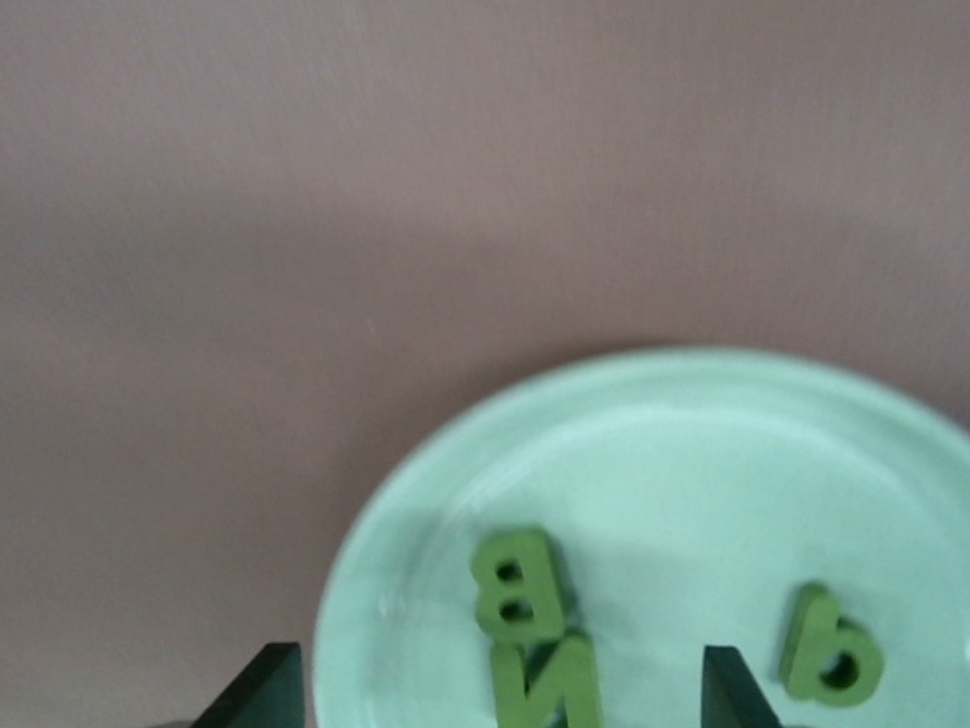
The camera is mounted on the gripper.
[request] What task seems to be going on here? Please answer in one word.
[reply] Grasping
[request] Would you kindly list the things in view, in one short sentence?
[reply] There are three green letter-shaped pieces, a pale green plate, dark gripper fingers and a brownish surface.
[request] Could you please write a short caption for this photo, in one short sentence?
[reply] Green letter-shaped pieces rest on a pale green plate, seen from above.
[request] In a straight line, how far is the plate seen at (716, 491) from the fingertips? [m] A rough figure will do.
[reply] 0.07 meters
